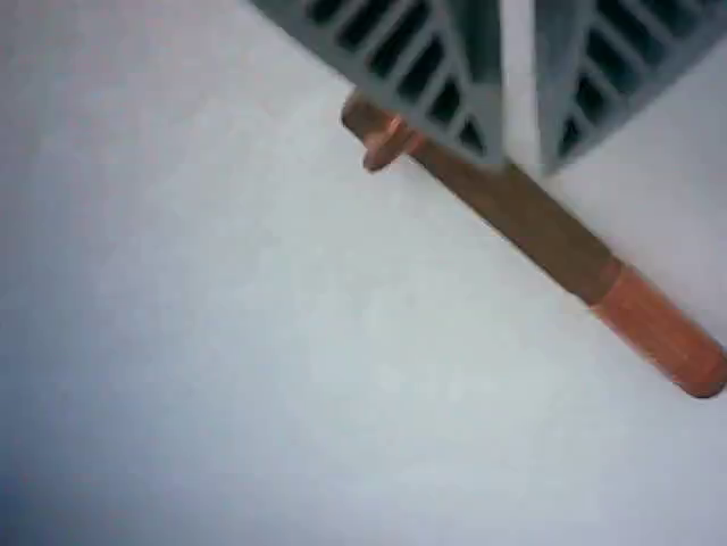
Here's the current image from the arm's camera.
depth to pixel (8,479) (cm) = 15.4
